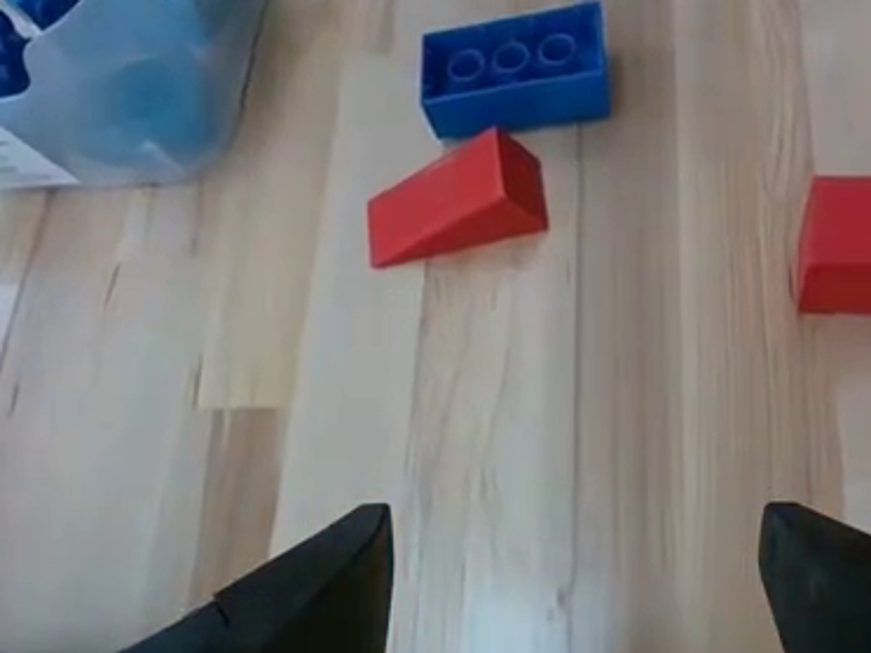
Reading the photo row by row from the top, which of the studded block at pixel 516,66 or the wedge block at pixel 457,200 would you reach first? The studded block.
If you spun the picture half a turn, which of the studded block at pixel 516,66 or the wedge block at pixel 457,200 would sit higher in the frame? The wedge block.
